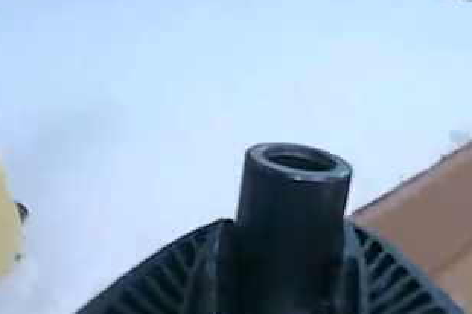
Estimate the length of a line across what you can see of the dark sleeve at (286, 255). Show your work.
Physical size ≈ 2.1 cm
Opposite edges: (218, 252), (342, 259)
Size in the image = √((342 - 218)² + (259 - 252)²) = 124 px
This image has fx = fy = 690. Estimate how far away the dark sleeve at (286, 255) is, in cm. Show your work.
Depth = focal length × physical size / size in the image = 690 × 2.1 / 124 = 11.7 cm
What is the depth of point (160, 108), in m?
0.344
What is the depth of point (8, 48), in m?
0.418
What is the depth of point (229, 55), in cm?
39.2
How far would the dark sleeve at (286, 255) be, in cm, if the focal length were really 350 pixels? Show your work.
Depth = focal length × physical size / size in the image = 350 × 2.1 / 124 = 5.9 cm
